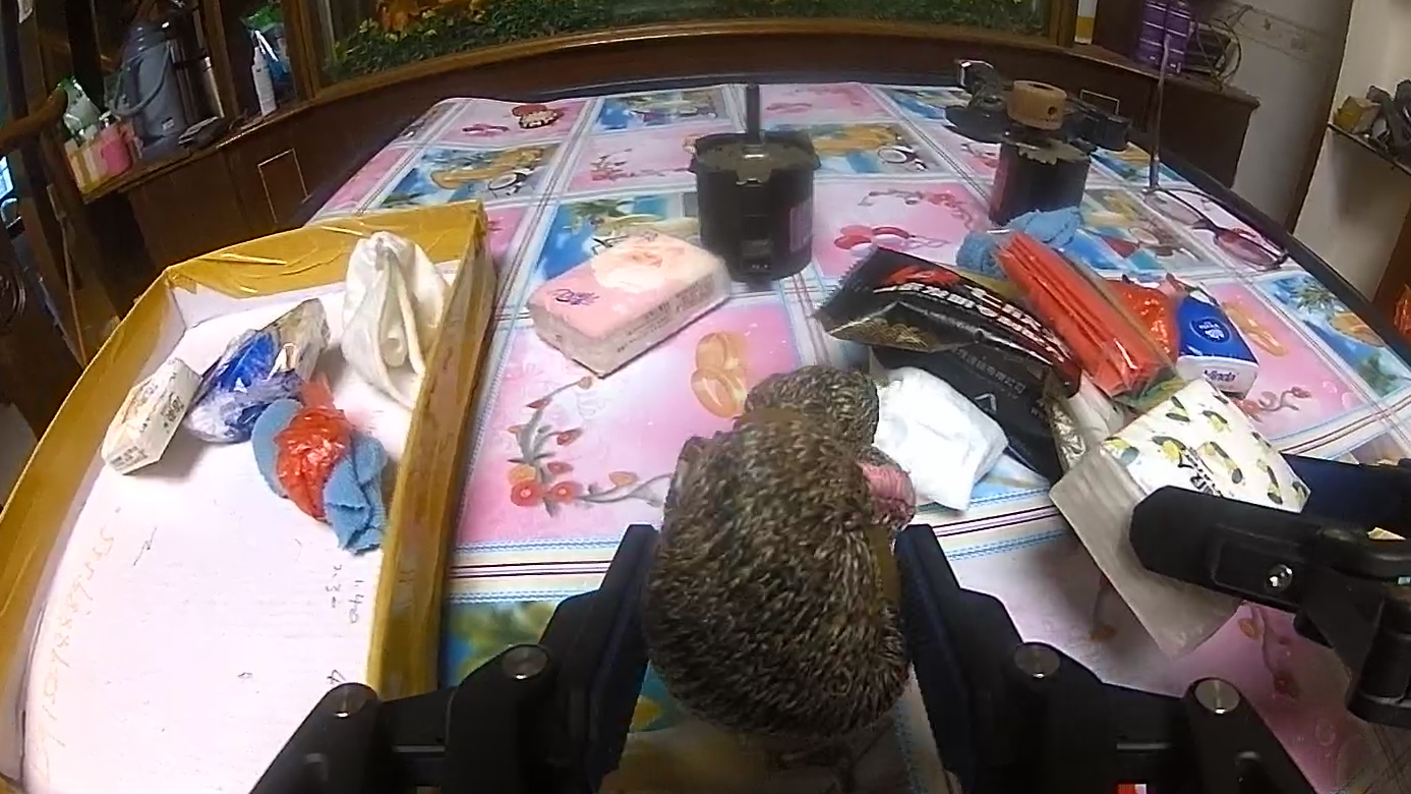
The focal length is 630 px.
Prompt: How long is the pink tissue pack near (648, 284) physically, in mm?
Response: Approximately 80 mm.

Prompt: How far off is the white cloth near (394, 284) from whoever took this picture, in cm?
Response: Approximately 21.7 cm.

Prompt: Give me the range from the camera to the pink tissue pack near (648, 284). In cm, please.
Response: Approximately 26.1 cm.

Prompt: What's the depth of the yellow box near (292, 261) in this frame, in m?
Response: Approximately 0.272 m.

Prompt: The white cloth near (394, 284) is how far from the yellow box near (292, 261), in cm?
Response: Approximately 13.6 cm.

